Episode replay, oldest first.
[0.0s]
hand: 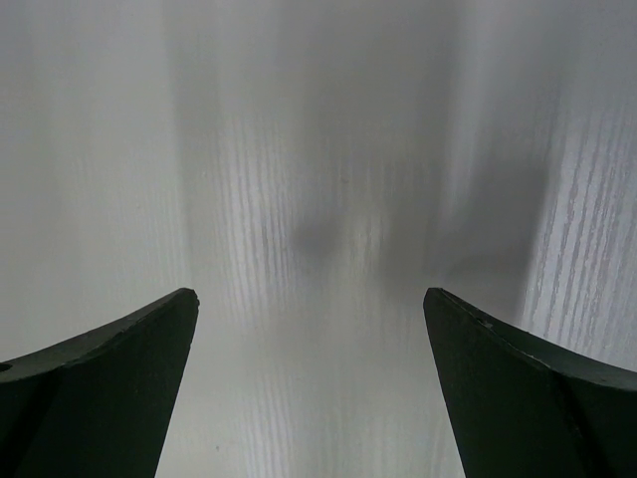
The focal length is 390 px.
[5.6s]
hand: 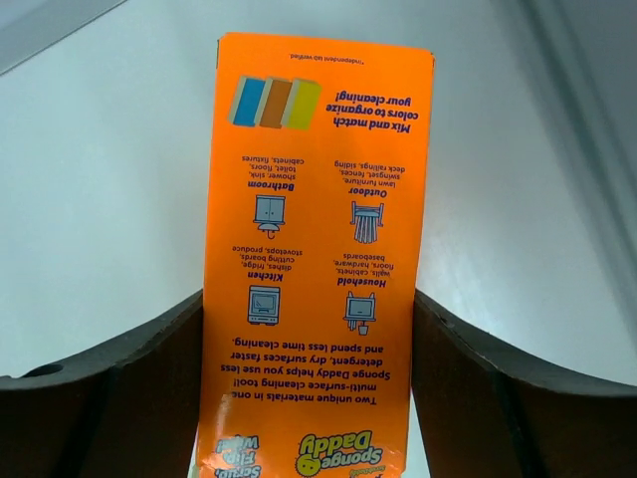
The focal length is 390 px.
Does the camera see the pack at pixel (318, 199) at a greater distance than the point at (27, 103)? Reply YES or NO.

NO

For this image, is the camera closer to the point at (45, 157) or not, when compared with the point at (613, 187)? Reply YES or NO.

NO

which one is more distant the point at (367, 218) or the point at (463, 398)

The point at (367, 218)

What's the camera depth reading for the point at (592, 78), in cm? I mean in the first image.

12.0cm

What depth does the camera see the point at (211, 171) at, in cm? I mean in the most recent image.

12.0cm

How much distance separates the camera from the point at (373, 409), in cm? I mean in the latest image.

12.3cm

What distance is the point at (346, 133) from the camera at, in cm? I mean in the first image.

15.2cm

